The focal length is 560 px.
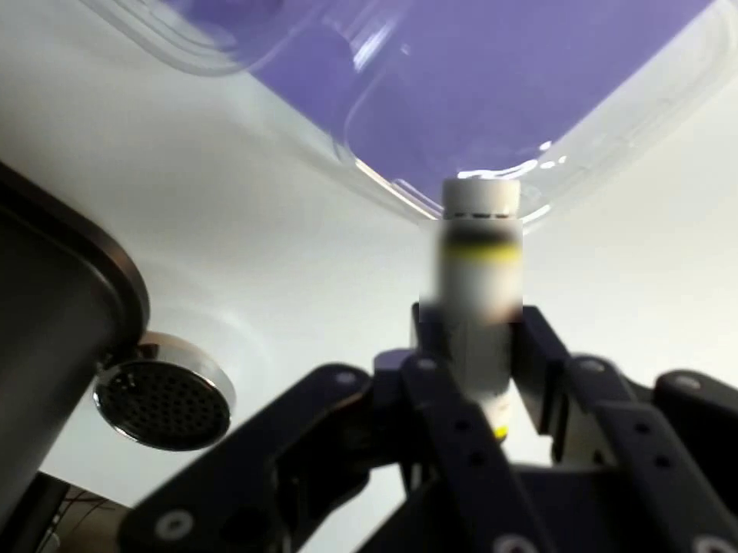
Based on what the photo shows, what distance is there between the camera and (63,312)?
312 millimetres

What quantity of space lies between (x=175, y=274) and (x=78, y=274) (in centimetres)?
5.3

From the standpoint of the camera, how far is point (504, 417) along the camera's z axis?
16.5 cm

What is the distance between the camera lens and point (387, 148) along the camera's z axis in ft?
0.974

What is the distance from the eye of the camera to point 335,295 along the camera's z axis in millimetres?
356

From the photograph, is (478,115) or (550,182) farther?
(550,182)

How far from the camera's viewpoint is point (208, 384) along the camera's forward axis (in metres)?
0.373

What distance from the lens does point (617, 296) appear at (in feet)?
1.141

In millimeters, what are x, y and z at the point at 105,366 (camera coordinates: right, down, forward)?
(-167, 58, 361)

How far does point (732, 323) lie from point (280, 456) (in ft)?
1.175

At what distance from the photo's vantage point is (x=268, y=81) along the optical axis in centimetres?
27.8

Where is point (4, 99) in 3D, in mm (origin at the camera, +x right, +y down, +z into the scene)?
(-184, -90, 289)

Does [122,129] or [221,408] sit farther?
[221,408]

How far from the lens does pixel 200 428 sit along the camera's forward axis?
39.7 centimetres

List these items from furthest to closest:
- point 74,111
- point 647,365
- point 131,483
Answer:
point 131,483
point 647,365
point 74,111

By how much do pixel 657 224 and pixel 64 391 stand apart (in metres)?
0.343

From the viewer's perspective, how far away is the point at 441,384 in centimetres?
11.9

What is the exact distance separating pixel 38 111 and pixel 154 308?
0.133 metres

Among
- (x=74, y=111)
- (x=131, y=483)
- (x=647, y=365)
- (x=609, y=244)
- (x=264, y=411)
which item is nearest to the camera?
(x=264, y=411)

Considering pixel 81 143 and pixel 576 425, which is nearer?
pixel 576 425

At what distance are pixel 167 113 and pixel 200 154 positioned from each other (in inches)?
1.01

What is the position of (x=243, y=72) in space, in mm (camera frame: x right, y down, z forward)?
(-61, -99, 276)

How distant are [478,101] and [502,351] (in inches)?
6.33
